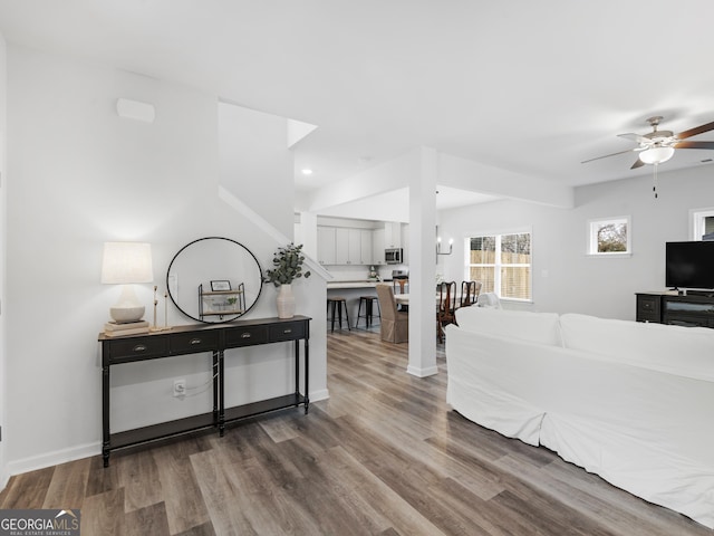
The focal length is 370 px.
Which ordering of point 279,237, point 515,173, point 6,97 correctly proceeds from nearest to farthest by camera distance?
point 6,97 < point 279,237 < point 515,173

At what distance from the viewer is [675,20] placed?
7.09 ft

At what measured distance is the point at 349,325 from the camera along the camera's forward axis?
742 centimetres

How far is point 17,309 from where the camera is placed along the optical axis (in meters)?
2.32

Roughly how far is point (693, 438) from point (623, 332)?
1.98 ft

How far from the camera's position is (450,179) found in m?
4.76

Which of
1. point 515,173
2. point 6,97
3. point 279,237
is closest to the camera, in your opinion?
point 6,97

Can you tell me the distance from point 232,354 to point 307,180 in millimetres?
3776

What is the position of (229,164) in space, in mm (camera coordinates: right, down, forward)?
(-1452, -1173, 4156)

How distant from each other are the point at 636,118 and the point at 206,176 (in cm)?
412

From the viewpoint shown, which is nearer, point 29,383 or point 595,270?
point 29,383

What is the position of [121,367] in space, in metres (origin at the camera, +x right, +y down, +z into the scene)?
(-1.69, 0.71, 2.62)

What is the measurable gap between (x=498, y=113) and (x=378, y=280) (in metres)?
5.28

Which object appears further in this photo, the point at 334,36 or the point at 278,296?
the point at 278,296

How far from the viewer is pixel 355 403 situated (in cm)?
340

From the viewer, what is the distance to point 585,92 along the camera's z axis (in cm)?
307

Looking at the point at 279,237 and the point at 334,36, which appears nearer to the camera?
the point at 334,36

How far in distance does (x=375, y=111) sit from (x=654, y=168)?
4.60m

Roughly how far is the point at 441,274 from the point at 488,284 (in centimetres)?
126

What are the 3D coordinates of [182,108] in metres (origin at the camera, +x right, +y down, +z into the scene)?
(-1.40, -1.27, 2.93)

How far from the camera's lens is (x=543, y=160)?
5.06m

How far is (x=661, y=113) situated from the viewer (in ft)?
11.5

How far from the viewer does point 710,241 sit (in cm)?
497
